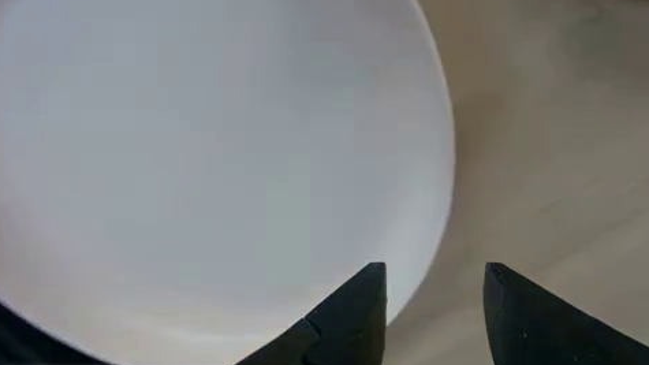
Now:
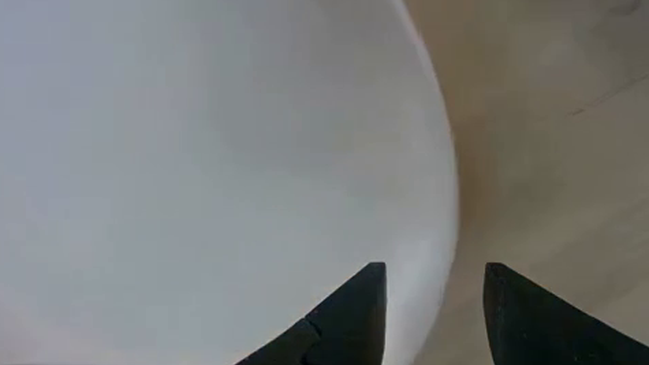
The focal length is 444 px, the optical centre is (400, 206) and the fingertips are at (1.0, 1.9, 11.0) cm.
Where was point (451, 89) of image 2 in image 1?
[454, 75]
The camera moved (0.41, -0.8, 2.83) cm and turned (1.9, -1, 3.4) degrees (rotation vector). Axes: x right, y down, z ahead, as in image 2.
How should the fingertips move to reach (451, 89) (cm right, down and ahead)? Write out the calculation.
In image 1: (454, 75)
Lens distortion: small
Corrected for the turn = (454, 75) rotated by (-1.9, 1, -3.4) degrees = (454, 87)
Disparity in x = 454 - 451 = 3 px, too small to triangulate
Estimated depth ≈ 11.0 cm
Right of the camera = (x - centre x) * depth / focal length = (451 - 400) * 11.0 / 444 = 1.3 cm
Down from the camera = (y - centre y) * depth / focal length = (89 - 206) * 11.0 / 444 = -2.9 cm
From the fingertips = (right, down, depth) - fingertips = (1.3, -2.9, 11.0) - (1.0, 1.9, 11.0) = (0.3, -4.8, 0.0) cm
Would closing now pinch that exact spot? no
